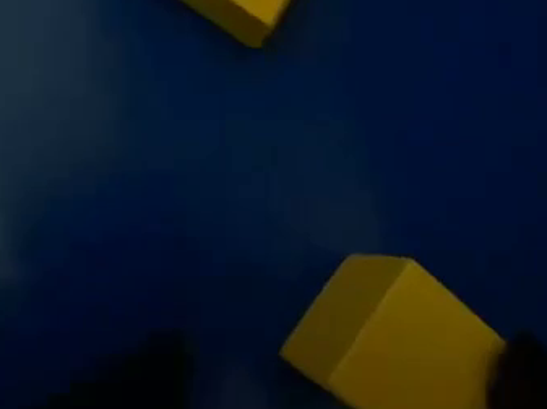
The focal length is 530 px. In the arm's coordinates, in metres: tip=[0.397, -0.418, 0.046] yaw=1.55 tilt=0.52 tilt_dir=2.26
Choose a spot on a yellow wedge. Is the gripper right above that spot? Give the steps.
Yellow wedge: at (400, 362)
Where the gripper would land: (333, 348)
Error right in the image: about 0.004 m
Error up in the image: about 0.000 m
Image right, in the arm's axes = (cos(yaw), sin(yaw)) = (cos(1.55), sin(1.55)) = (0.021, 1.000)
Image up, in the arm's axes = (-sin(yaw), cos(yaw)) = (-1.000, 0.021)
Move = error right * image right + error up * image up = 0.004 * (0.021, 1.000) + 0.000 * (-1.000, 0.021) = (0.000, 0.004) m
Goal = tip + move = (0.397, -0.418) + (0.000, 0.004) = (0.397, -0.414) m
Distance to move = sqrt(0.000^2 + 0.004^2) = 0.004 m
Lined up (within 0.02 m)? 0.004 < 0.02, so yes
